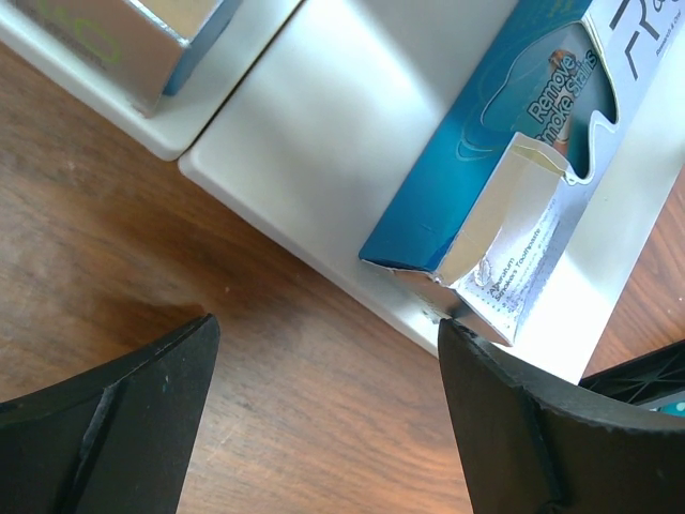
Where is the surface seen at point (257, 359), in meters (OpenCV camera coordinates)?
(-0.037, 0.040, 0.168)

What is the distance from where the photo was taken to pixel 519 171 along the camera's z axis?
13.1cm

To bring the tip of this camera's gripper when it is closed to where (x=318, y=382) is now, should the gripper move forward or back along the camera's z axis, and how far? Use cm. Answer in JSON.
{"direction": "forward", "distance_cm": 3.4}

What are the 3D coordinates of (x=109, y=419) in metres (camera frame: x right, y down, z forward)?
(-0.047, 0.031, 0.080)

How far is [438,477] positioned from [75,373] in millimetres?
185

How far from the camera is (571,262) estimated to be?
0.705 ft

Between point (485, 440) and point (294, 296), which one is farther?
point (294, 296)

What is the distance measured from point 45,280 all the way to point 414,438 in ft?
0.581

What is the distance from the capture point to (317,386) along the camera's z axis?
7.19 inches

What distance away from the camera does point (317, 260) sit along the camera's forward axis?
14.9 centimetres

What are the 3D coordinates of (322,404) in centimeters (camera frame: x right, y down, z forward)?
(-1.2, 6.4, 18.5)

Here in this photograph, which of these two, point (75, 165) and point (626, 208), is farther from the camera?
point (626, 208)

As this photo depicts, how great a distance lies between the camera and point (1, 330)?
12.7 centimetres

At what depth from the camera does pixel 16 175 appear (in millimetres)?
123

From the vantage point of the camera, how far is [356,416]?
195mm

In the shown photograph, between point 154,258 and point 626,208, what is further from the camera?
point 626,208

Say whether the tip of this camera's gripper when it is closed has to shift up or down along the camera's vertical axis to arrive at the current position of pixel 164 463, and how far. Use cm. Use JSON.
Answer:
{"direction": "down", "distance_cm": 2.7}

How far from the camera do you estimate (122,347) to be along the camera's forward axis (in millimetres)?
143

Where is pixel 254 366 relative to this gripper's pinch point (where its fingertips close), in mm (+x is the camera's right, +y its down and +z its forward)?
(-30, 18, 19)

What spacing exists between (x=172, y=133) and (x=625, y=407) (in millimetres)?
127

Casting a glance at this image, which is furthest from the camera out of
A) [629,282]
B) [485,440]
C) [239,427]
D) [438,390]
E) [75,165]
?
[629,282]

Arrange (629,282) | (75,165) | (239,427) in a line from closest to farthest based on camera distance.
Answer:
(75,165)
(239,427)
(629,282)

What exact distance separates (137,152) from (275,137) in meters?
0.047

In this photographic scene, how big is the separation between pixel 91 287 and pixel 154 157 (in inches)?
1.88

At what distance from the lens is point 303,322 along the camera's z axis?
17.5cm

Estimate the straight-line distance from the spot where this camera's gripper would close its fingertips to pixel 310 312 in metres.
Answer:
0.029

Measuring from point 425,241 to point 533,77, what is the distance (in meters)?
0.070
